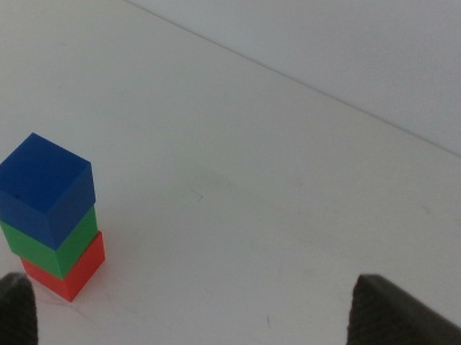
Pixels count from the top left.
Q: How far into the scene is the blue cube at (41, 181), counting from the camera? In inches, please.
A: approx. 13.8in
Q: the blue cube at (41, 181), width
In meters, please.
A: approx. 0.067m
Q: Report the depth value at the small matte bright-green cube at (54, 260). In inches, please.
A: approx. 15.3in
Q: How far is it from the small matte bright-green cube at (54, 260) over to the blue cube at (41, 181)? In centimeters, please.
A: approx. 7.1cm
